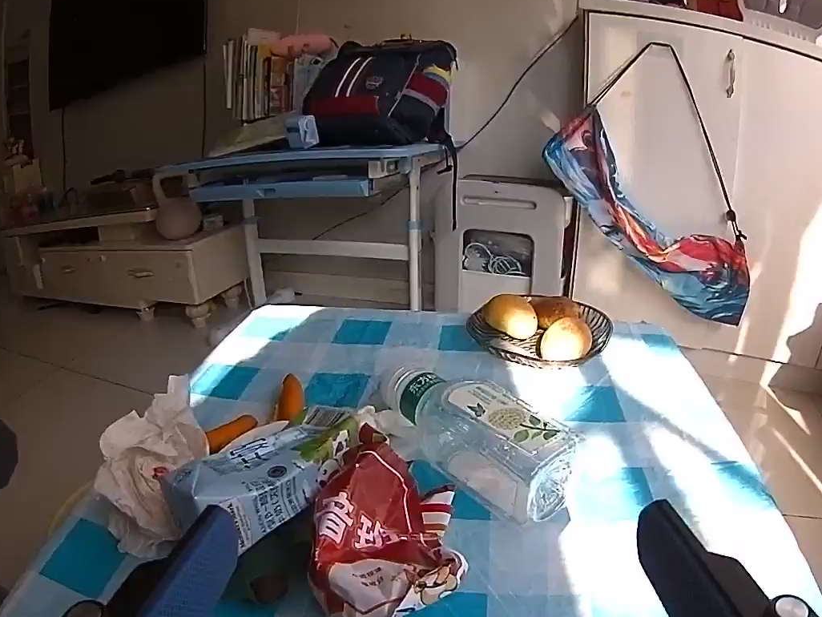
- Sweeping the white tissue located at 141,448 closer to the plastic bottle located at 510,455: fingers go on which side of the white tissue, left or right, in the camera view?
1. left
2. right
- 1. left
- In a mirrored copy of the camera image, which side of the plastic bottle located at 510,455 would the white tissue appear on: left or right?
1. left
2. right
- 2. right
